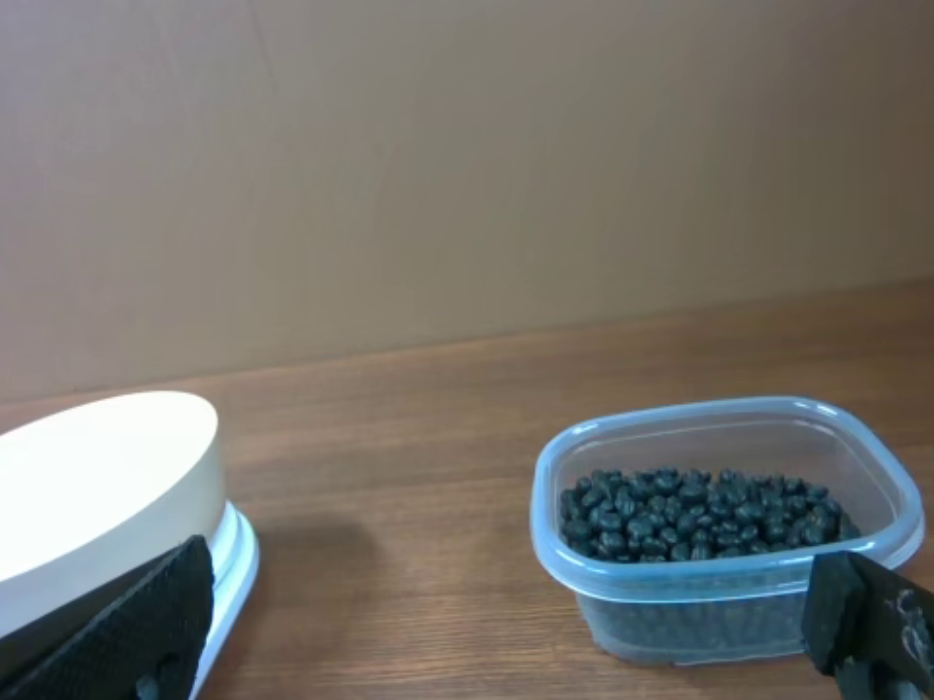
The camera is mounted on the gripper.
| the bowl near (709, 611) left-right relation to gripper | right |
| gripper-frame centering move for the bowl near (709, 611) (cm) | right: 8, then down: 13 |
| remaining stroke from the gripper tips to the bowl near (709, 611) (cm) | 11 |
